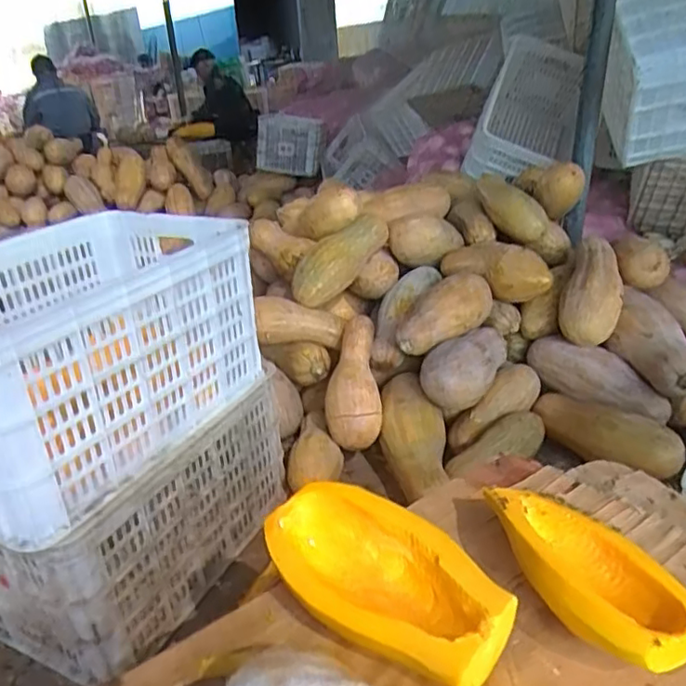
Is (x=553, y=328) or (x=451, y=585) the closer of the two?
(x=451, y=585)

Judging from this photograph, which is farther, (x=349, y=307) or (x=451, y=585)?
(x=349, y=307)

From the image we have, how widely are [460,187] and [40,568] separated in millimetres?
1438

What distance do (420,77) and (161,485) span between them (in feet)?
7.74

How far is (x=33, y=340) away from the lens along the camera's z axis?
679mm

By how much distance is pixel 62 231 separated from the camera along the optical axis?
1.08 metres

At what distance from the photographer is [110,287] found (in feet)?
2.50

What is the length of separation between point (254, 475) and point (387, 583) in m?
0.59

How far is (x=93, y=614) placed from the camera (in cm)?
80.8

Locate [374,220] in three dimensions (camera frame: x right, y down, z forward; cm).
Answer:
(7.3, -28.7, 142.6)

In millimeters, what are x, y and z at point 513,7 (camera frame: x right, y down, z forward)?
(616, -1210, 2189)

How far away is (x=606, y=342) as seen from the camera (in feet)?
4.34

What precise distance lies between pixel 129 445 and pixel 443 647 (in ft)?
1.76

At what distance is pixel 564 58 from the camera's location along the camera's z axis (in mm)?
2025

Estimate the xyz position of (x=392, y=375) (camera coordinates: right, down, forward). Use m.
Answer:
(0.115, 0.074, 1.396)

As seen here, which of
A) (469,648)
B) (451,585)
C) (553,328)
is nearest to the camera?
(469,648)

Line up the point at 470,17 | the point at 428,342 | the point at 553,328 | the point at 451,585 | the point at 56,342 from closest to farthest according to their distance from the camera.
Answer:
1. the point at 451,585
2. the point at 56,342
3. the point at 428,342
4. the point at 553,328
5. the point at 470,17

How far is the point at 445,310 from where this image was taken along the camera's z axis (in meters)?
1.29

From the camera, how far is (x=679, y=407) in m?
1.26

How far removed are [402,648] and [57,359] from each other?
503 mm

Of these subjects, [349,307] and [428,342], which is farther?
[349,307]

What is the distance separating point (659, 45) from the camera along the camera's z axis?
136.9 cm

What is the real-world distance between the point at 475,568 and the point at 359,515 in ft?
0.41
